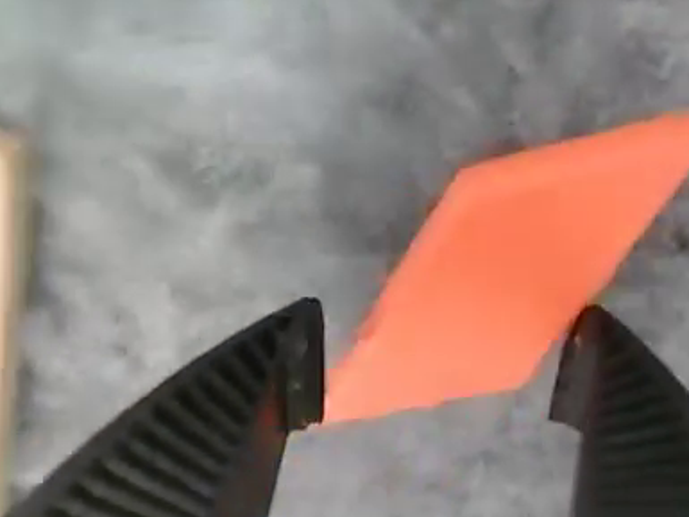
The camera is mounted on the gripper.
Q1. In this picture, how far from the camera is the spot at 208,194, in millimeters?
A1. 125 mm

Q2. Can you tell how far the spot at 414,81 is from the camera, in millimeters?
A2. 115 mm

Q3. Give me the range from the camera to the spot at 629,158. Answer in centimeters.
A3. 10.9 cm

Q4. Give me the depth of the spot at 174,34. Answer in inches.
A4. 4.5 in

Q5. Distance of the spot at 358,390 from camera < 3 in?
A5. nope

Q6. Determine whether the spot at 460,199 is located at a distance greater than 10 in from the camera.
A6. nope

